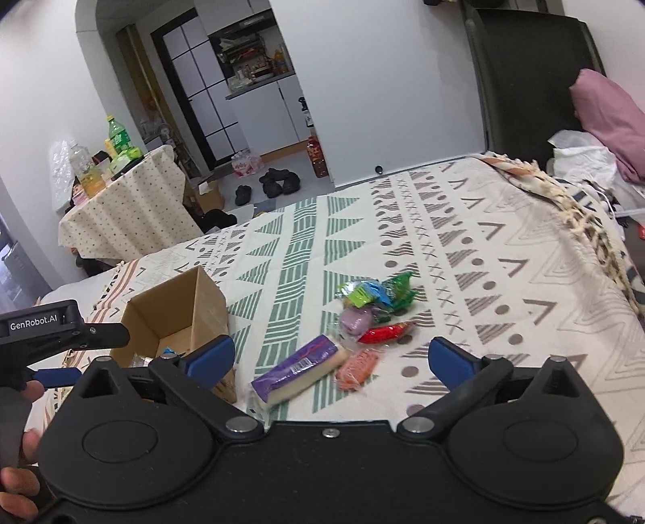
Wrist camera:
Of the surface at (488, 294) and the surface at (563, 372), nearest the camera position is the surface at (563, 372).
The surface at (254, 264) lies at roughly 57 centimetres from the camera.
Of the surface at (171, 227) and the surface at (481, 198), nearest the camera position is the surface at (481, 198).
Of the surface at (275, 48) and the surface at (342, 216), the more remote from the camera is the surface at (275, 48).
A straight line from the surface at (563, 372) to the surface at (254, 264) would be 55 centimetres long.
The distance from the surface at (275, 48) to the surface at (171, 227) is 253 centimetres.
